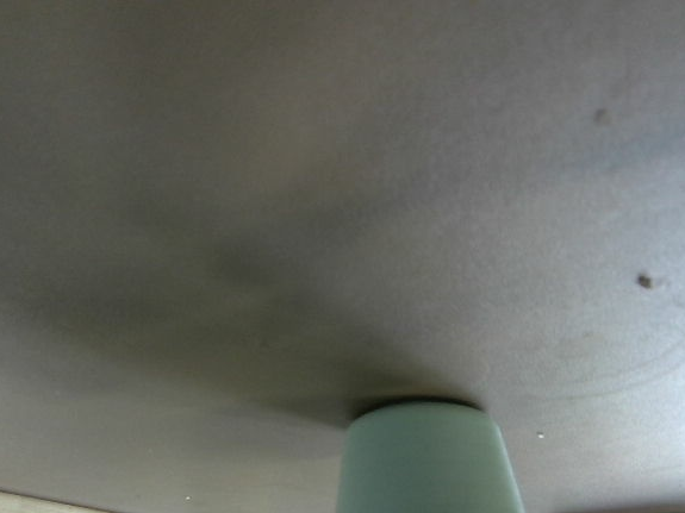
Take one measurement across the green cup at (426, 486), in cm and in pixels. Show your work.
Physical size: about 5.6 cm
Endpoints: (338, 486), (517, 486)
Apparent size = 517 - 338 = 179 px
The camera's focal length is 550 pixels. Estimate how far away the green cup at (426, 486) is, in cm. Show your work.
Distance = focal length * physical size / apparent size = 550 * 5.6 / 179 = 17.2 cm
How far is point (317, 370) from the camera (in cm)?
16.7
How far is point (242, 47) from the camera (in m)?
0.07
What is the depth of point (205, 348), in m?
0.15
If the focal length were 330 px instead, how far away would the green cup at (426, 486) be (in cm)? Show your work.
Distance = focal length * physical size / apparent size = 330 * 5.6 / 179 = 10.3 cm
